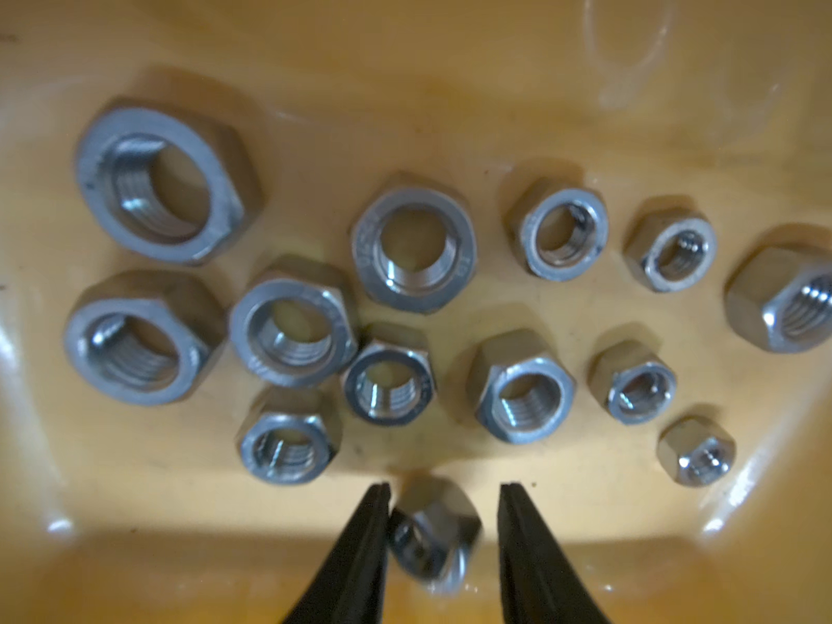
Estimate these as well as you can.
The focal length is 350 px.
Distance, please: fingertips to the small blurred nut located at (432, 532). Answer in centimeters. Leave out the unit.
0.9
